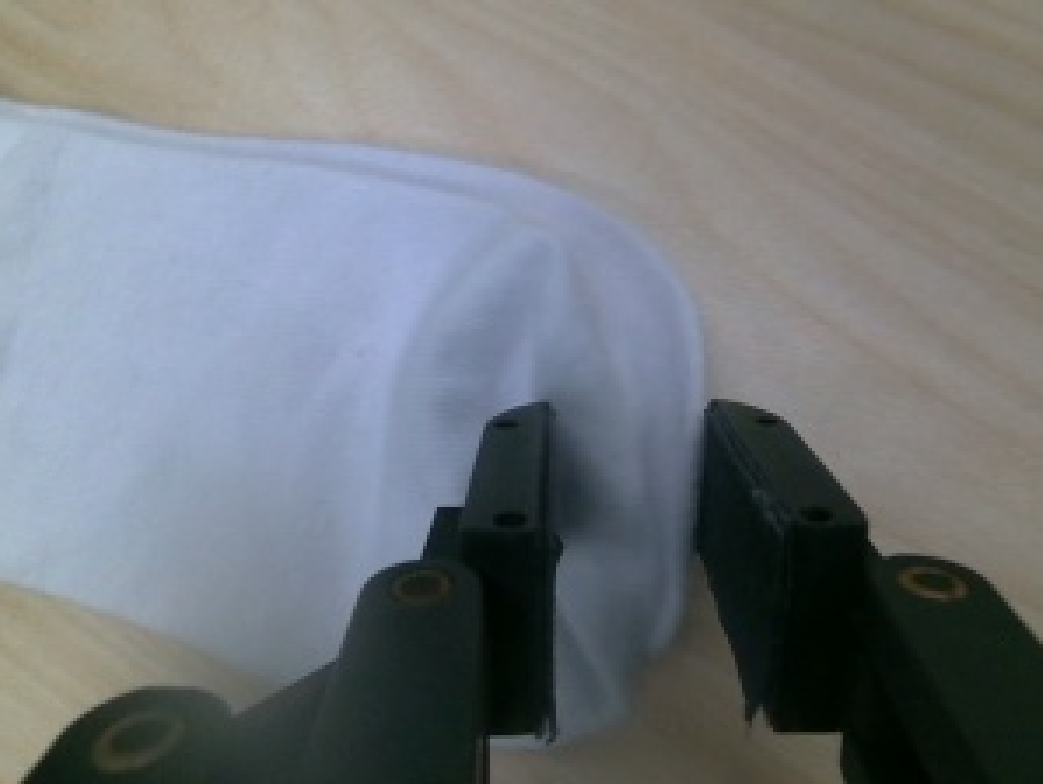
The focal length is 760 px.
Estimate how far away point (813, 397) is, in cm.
12.5
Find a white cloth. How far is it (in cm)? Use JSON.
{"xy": [183, 341], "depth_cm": 12.3}
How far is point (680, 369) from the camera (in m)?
0.11
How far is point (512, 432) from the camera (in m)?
0.09
